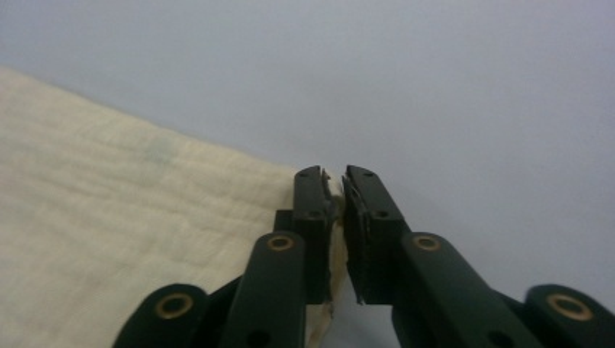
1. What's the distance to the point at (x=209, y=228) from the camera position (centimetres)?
9.6
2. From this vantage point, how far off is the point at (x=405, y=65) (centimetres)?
15.9
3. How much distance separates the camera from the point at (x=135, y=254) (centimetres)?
9.3
